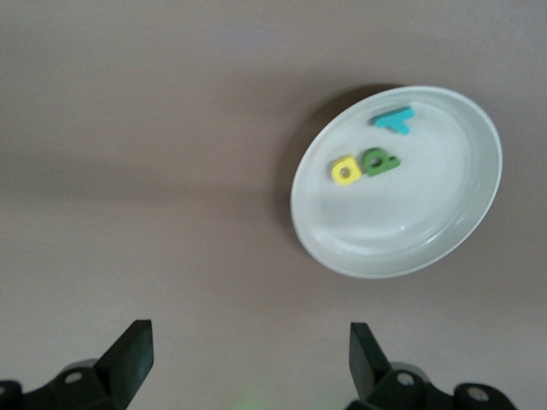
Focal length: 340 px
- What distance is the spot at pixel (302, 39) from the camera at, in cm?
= 26.6
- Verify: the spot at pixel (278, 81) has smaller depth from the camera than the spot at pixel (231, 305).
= yes
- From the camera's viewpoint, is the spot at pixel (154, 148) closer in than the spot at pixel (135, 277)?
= yes
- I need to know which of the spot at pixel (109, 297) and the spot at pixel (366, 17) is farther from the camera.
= spot at pixel (109, 297)
